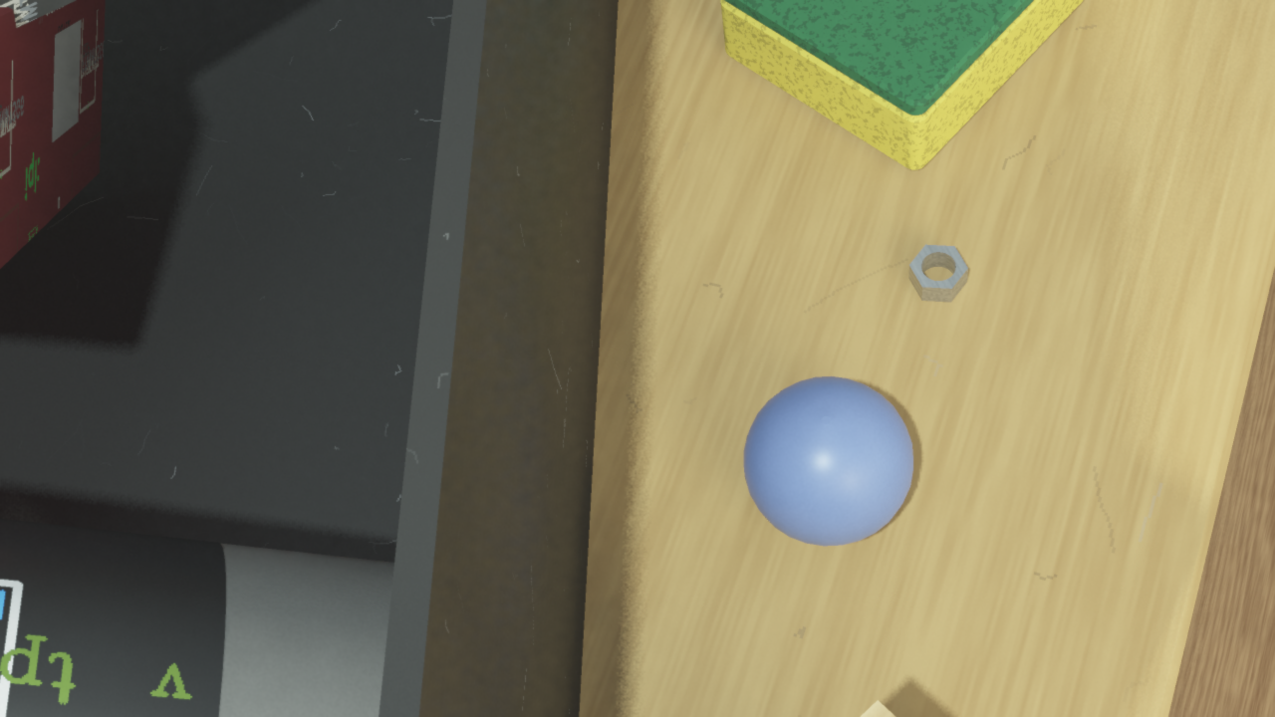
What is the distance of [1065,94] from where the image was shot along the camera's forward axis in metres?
0.578

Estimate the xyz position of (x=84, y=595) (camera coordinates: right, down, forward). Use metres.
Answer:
(-0.102, 0.044, 0.397)

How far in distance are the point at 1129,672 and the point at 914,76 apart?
0.522 ft

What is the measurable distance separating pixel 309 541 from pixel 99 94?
140mm

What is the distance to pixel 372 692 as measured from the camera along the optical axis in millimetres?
401

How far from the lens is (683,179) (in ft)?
1.889

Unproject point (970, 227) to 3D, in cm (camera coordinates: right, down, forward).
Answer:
(8.6, -3.4, 55.9)

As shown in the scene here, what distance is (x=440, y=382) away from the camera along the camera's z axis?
352 mm

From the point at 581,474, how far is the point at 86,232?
0.165 meters

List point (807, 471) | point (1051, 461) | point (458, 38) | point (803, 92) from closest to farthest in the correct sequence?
1. point (458, 38)
2. point (807, 471)
3. point (1051, 461)
4. point (803, 92)

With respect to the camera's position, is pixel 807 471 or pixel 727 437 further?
pixel 727 437

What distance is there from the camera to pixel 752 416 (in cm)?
53.7

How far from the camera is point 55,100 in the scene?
521 millimetres

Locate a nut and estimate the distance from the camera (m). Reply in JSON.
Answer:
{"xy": [938, 259], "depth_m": 0.551}

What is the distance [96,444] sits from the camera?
0.548 meters

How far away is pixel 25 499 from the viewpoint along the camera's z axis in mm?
542

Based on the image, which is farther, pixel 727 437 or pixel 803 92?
pixel 803 92

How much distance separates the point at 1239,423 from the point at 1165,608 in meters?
0.953
